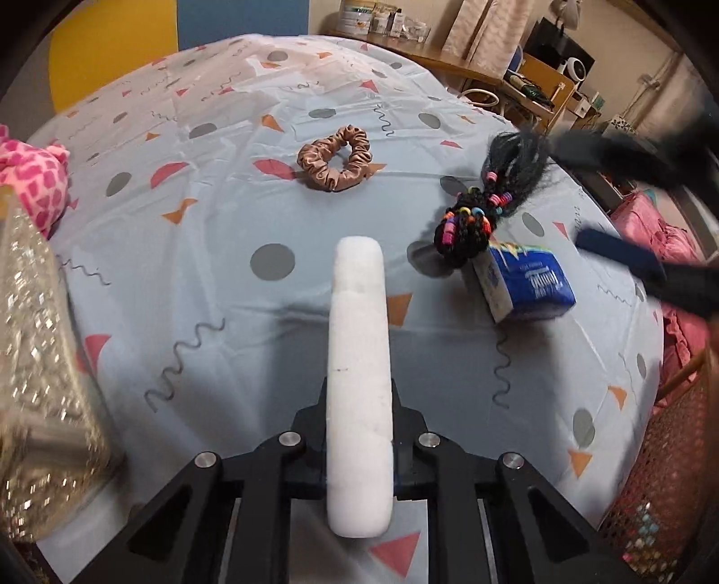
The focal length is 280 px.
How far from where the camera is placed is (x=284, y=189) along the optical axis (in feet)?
0.615

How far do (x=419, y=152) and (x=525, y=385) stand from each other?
0.777 ft

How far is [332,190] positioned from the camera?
0.639 ft

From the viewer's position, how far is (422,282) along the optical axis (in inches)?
6.76

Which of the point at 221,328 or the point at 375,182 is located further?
the point at 375,182

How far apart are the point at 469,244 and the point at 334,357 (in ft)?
0.397

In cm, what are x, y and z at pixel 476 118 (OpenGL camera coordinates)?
(19.5, 32.2, -33.9)

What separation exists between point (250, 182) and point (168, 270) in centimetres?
9.3

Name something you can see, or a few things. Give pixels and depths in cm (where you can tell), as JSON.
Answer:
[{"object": "white foam sponge", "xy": [358, 360], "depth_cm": 7.7}, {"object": "pink spotted plush toy", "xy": [32, 180]}, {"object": "glittery silver box", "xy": [41, 360]}, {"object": "blue tissue pack", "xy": [526, 288], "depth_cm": 15.1}, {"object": "brown satin scrunchie", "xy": [336, 158], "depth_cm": 21.5}, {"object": "patterned tablecloth", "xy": [202, 270], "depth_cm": 14.6}]

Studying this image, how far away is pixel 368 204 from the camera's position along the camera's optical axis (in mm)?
196

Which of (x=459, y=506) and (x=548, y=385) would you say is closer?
(x=459, y=506)

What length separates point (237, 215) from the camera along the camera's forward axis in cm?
16.8

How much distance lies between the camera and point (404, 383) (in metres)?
0.140

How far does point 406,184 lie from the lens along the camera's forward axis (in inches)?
8.51

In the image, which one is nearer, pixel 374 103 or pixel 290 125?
pixel 290 125

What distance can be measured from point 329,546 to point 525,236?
0.924ft

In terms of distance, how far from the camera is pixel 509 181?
171mm

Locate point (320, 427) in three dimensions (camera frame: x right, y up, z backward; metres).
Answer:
(-0.012, -0.037, -0.084)
